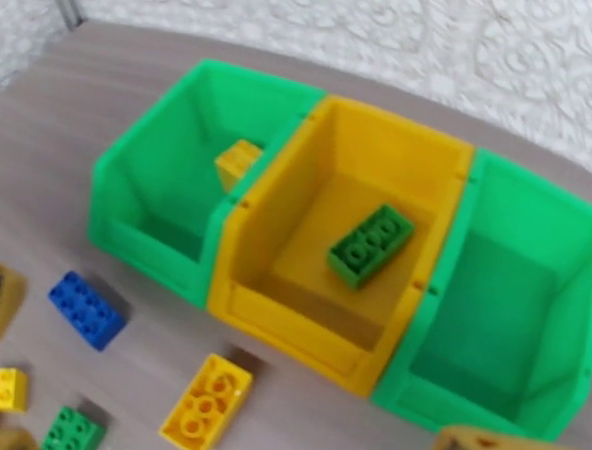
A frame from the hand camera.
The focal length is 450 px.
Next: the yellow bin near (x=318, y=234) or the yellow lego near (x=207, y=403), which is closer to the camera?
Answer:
The yellow lego.
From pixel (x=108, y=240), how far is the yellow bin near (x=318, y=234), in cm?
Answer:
Approx. 16.2 cm.
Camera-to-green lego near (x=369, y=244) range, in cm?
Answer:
Approx. 32.5 cm.
